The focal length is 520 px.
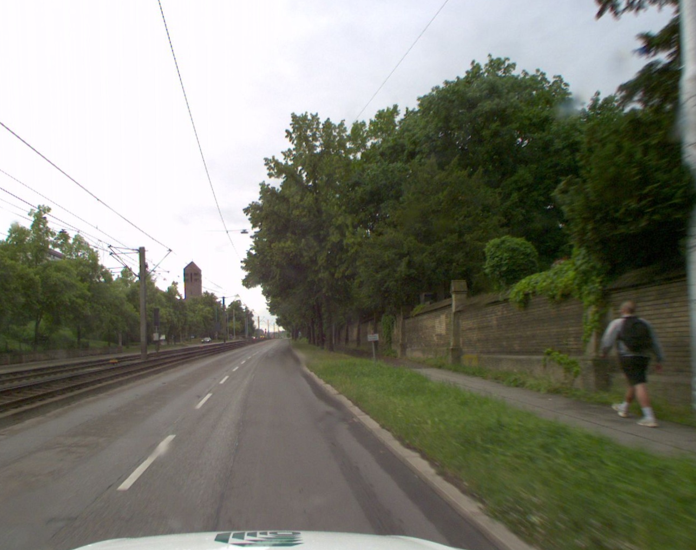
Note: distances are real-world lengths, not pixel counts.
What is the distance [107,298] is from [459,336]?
44.0m

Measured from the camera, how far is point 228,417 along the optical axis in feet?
31.1

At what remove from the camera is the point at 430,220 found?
28166mm

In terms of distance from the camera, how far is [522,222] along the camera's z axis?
3296 centimetres

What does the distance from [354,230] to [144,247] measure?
13690 mm

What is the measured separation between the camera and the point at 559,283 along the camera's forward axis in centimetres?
1258

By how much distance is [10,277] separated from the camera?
1264 inches

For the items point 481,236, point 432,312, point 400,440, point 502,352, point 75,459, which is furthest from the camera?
point 481,236

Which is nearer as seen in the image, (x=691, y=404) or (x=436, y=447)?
(x=436, y=447)

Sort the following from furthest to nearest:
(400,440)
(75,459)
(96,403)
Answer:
(96,403) > (400,440) > (75,459)

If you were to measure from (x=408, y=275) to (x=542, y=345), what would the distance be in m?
15.1

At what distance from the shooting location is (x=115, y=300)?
53.0m

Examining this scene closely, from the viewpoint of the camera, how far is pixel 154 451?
6.50 meters

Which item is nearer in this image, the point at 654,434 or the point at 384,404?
the point at 654,434

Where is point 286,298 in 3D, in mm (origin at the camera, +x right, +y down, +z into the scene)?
(-7670, 2712, 61992)

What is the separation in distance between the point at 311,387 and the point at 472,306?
21.0 feet

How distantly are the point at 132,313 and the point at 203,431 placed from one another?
2328 inches

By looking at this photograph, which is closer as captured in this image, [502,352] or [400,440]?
[400,440]

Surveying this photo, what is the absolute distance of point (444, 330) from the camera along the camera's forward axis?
21671mm

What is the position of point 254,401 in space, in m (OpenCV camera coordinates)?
(-2.23, 2.91, 11.83)

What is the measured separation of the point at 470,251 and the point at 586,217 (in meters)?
19.4

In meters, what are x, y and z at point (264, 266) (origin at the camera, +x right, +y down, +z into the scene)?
(-6.06, -0.58, 36.50)

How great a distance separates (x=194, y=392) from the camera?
534 inches
